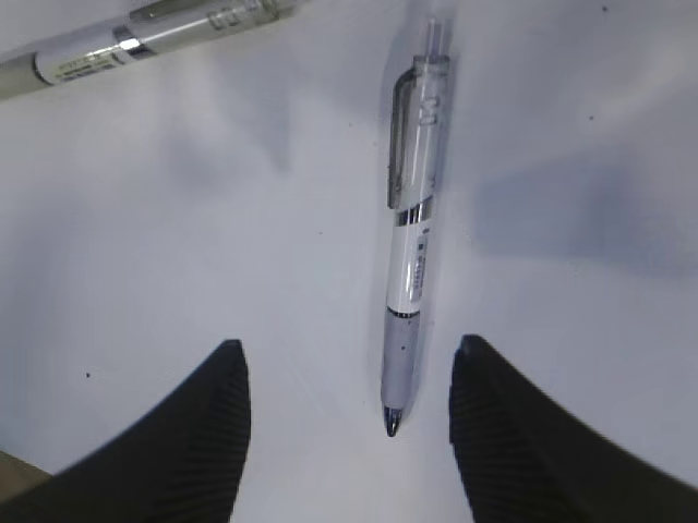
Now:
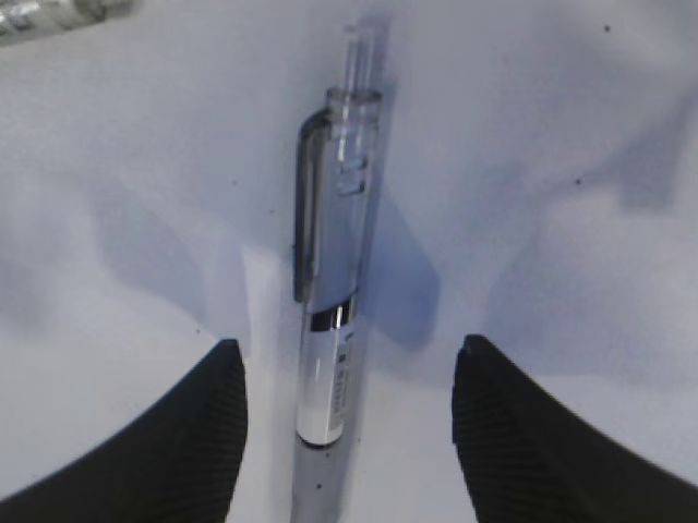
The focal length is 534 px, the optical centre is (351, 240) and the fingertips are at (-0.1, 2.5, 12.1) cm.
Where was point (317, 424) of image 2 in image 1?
[402, 297]
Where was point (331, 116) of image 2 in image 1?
[416, 72]
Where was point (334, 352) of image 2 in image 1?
[415, 241]
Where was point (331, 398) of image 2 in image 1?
[412, 277]
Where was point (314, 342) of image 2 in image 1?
[401, 234]
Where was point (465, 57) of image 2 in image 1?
[507, 28]
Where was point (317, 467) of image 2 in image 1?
[402, 332]
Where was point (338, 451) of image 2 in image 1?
[418, 320]
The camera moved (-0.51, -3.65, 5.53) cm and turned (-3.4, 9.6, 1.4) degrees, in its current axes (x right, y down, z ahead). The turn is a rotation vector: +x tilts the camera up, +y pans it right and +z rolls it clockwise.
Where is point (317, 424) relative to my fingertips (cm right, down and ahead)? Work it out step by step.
In image 1: (402, 297)
Lens distortion: small
Corrected for the turn = (402, 297) rotated by (3.4, -9.6, -1.4) degrees = (313, 265)
Parallax in y = 265 - 424 = -159 px
Pixels from centre = 265 - 240 = 25 px
Depth = (focal length · move down - pixels from centre · move ahead) / parallax = (534 · (-3.65) - 25 · 5.53) / (-159) = (-1949.1 - 138.25) / (-159) = -2087.35 / (-159) = 13.1 cm
Right of the camera = (x - centre x) · depth / focal length = (317 - 351) · 13.1 / 534 = -0.8 cm
Down from the camera = (y - centre y) · depth / focal length = (424 - 240) · 13.1 / 534 = 4.5 cm
Offset = (right, down, depth) - fingertips = (-0.8, 4.5, 13.1) - (-0.1, 2.5, 12.1) = (-0.7, 2.0, 1.0) cm
Between the fingers? no
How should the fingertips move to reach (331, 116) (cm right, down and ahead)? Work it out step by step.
In image 1: (416, 72)
Lens distortion: small
Corrected for the turn = (416, 72) rotated by (3.4, -9.6, -1.4) degrees = (322, 37)
Parallax in y = 37 - 116 = -79 px
Pixels from centre = 37 - 240 = -203 px
Depth = (focal length · move down - pixels from centre · move ahead) / parallax = (534 · (-3.65) - (-203) · 5.53) / (-79) = (-1949.1 - (-1122.59)) / (-79) = -826.51 / (-79) = 10.5 cm
Right of the camera = (x - centre x) · depth / focal length = (331 - 351) · 10.5 / 534 = -0.4 cm
Down from the camera = (y - centre y) · depth / focal length = (116 - 240) · 10.5 / 534 = -2.4 cm
Offset = (right, down, depth) - fingertips = (-0.4, -2.4, 10.5) - (-0.1, 2.5, 12.1) = (-0.3, -4.9, -1.6) cm
Between the fingers? no
